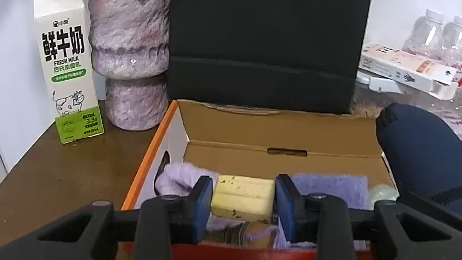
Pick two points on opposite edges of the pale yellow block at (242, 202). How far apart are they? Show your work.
Real size: about 2.1 cm
Opposite edges: (240, 220), (245, 176)
Size in pixels = sqrt((245 - 240)^2 + (220 - 176)^2) = 44 px
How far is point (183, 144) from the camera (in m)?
0.423
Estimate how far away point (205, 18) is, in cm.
38.6
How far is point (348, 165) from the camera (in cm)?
43.1
